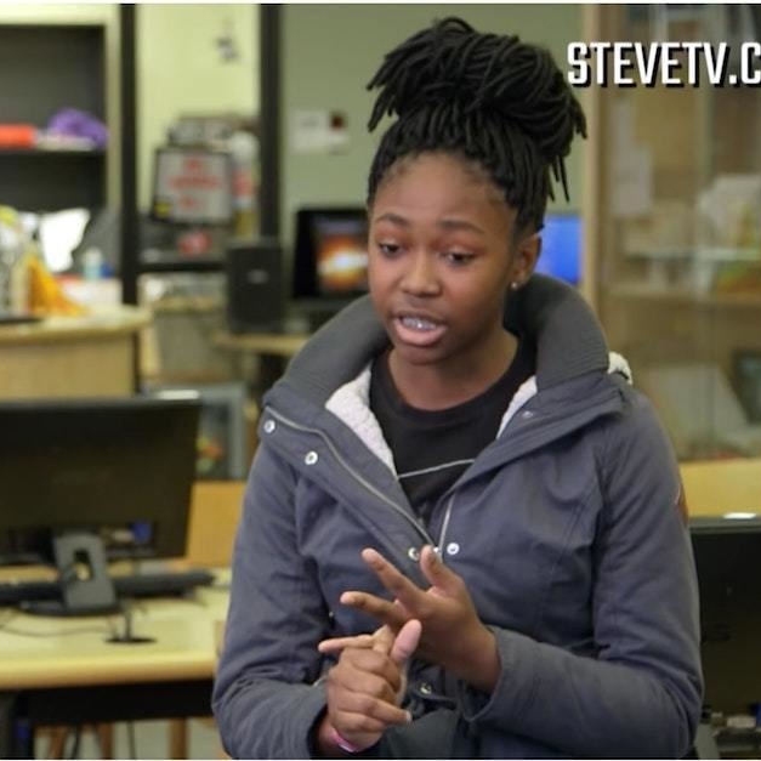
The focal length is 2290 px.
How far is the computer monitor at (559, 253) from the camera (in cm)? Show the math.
Endpoints: (573, 213), (563, 282)
True span ≈ 29.3 cm
Apparent span = √((573 − 563)² + (282 − 213)²) = 70 px
Distance from the camera = focal length × true span / apparent span = 2290 × 29.3 / 70 = 958.5 cm
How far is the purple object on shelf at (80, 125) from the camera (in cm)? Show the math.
Endpoints: (49, 119), (107, 135)
True span ≈ 27.5 cm
Apparent span = √((107 − 49)² + (135 − 119)²) = 60 px
Distance from the camera = focal length × true span / apparent span = 2290 × 27.5 / 60 = 1049.6 cm
